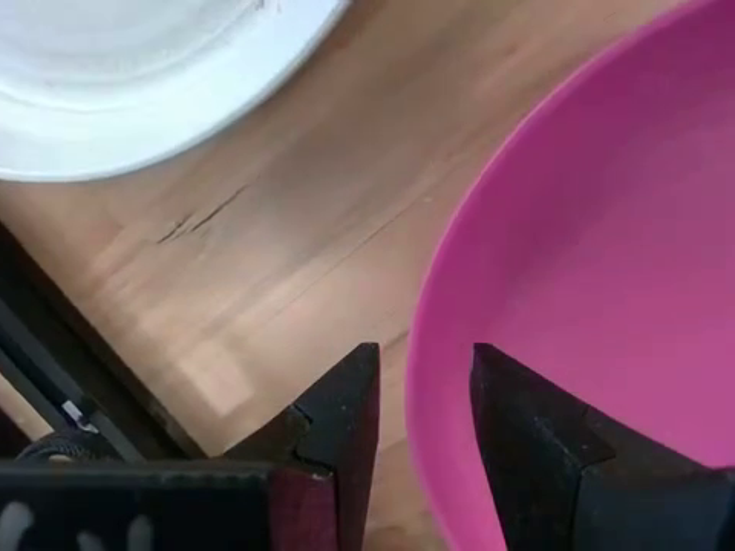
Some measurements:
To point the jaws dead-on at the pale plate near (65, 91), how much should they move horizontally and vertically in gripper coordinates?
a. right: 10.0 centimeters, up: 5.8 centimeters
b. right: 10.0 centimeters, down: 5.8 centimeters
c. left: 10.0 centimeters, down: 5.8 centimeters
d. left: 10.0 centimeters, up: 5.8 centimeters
d.

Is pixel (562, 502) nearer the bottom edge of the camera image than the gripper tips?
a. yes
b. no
a.

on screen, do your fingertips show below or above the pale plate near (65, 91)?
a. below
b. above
a.

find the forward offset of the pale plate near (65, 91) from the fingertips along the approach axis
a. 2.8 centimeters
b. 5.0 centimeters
b.

